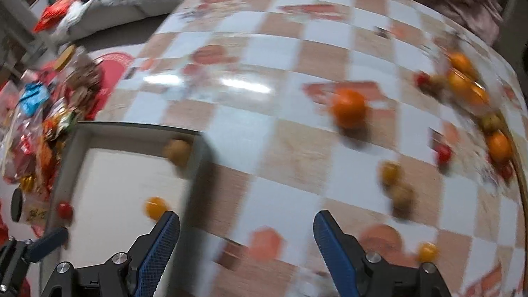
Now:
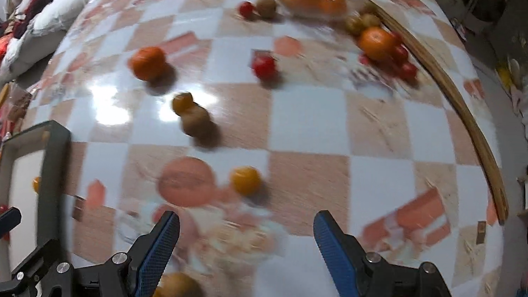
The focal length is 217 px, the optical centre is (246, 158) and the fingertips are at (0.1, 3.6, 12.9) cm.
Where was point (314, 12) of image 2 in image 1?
[466, 103]
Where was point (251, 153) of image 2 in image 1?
[428, 230]
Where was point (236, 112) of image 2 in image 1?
[422, 190]
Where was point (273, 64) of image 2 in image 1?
[450, 154]
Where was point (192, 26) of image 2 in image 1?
[374, 75]
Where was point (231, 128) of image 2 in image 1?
[418, 205]
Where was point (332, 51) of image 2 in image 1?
[472, 144]
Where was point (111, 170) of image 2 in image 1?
[293, 221]
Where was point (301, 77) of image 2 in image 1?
[458, 167]
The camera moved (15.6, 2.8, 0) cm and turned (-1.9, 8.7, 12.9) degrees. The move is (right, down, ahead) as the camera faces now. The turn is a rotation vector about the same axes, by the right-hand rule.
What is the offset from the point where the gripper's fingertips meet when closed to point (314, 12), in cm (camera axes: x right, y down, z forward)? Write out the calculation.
In image 1: (466, 103)
Lens distortion: too large to triangulate
Depth ≈ 18.7 cm
Right of the camera ≈ 7.5 cm
Down from the camera ≈ -15.7 cm
From the fingertips = (right, down, depth) - fingertips = (7.5, -15.7, 18.7) - (0.1, 3.6, 12.9) = (7.4, -19.3, 5.8) cm
Would closing now pinch that exact spot? no
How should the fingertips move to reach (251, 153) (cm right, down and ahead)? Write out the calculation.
In image 1: (428, 230)
Lens distortion: too large to triangulate
Depth ≈ 16.9 cm
Right of the camera = (x - centre x) * depth / focal length = (251 - 246) * 16.9 / 217 = 0.4 cm
Down from the camera = (y - centre y) * depth / focal length = (153 - 158) * 16.9 / 217 = -0.4 cm
From the fingertips = (right, down, depth) - fingertips = (0.4, -0.4, 16.9) - (0.1, 3.6, 12.9) = (0.3, -4.0, 4.0) cm
Would closing now pinch that exact spot? no
